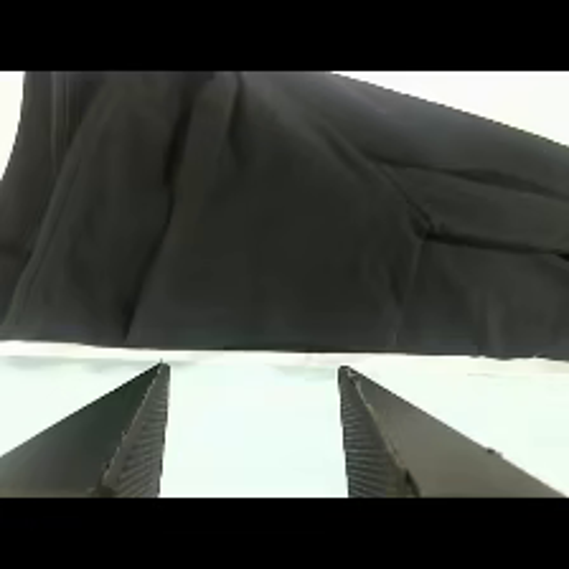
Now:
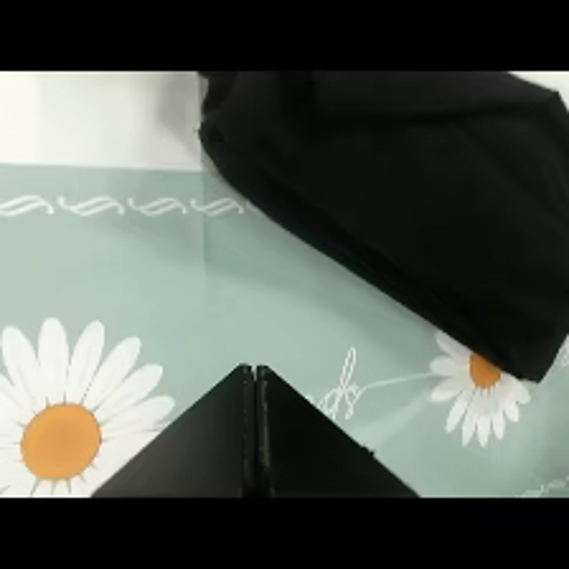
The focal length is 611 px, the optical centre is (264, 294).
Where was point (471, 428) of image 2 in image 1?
out of view
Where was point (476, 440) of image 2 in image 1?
out of view
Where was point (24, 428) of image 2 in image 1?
out of view
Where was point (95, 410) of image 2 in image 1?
out of view
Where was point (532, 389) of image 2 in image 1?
out of view
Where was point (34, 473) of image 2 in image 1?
out of view
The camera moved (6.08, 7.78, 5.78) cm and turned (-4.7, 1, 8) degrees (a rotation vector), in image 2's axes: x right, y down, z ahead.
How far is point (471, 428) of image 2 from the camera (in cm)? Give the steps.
In image 1: out of view, so can't triangulate
Depth ≈ 46.4 cm
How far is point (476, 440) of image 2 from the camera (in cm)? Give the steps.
In image 1: out of view, so can't triangulate
Depth ≈ 46.8 cm
